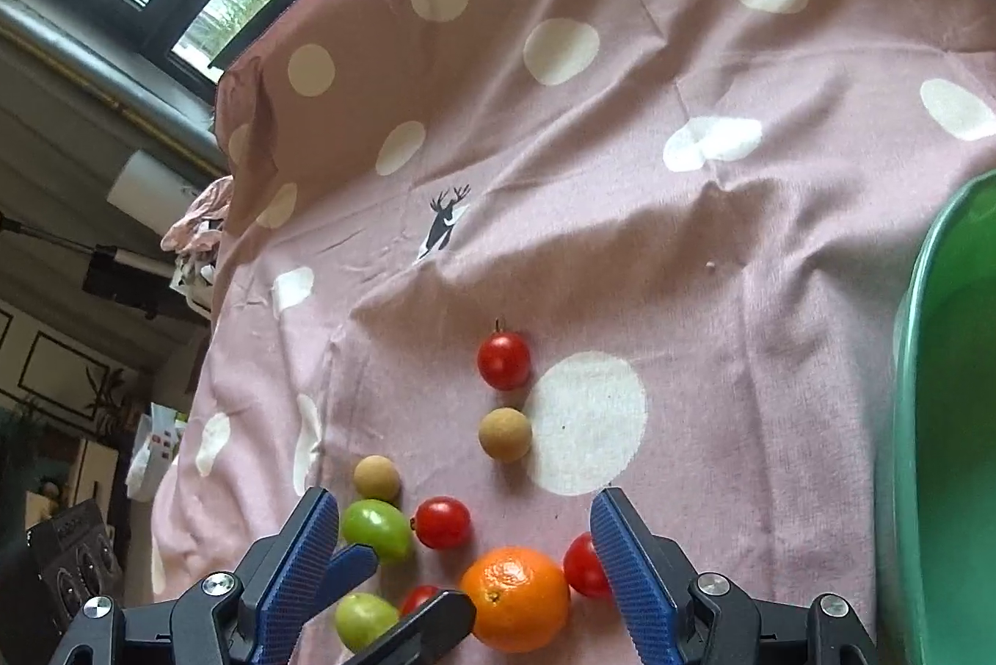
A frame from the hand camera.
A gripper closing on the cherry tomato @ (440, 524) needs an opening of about 0.030 m.
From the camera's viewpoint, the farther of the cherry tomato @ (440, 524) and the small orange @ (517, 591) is the cherry tomato.
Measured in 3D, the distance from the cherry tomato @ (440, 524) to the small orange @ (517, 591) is 0.063 m.
